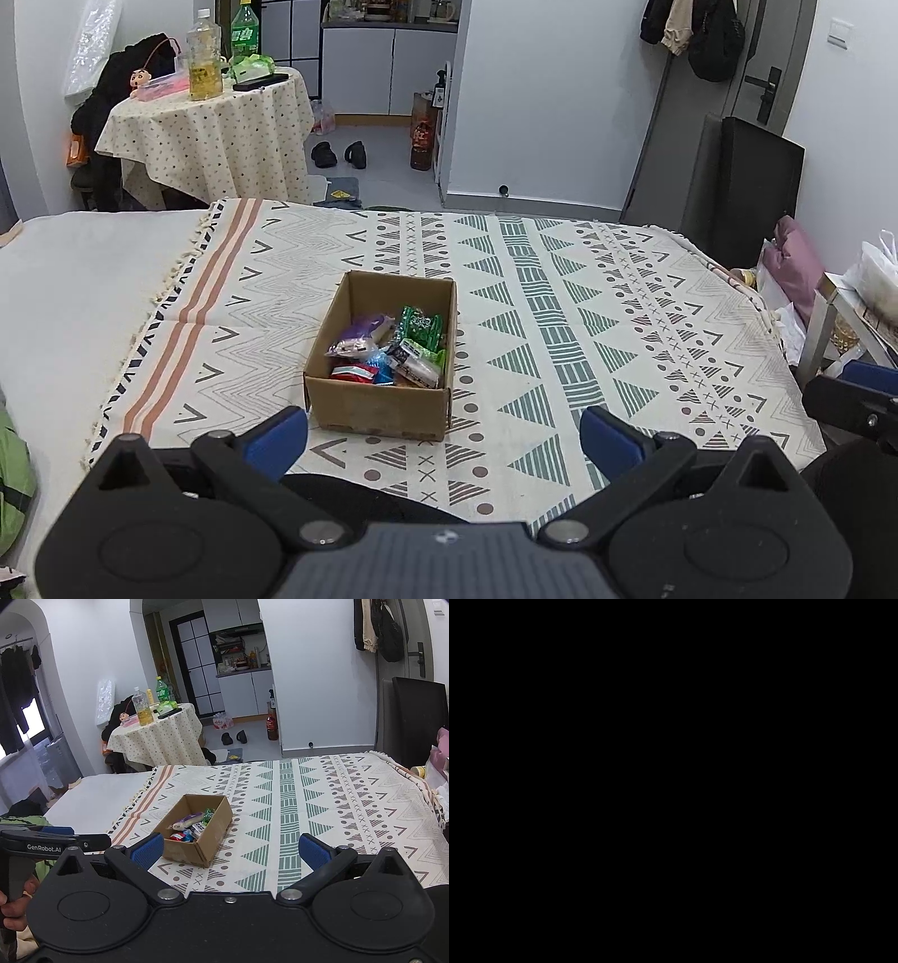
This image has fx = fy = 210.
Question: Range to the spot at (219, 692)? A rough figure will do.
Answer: approx. 131 in

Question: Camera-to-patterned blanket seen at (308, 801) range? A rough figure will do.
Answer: approx. 26 in

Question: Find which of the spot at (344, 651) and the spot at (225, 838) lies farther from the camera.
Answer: the spot at (344, 651)

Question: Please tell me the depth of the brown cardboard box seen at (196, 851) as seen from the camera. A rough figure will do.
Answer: approx. 18 in

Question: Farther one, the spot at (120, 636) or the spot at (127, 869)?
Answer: the spot at (120, 636)

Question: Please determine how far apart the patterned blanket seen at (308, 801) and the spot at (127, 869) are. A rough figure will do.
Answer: approx. 26 in

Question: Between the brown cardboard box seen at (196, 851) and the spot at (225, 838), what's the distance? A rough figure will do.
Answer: approx. 6 in

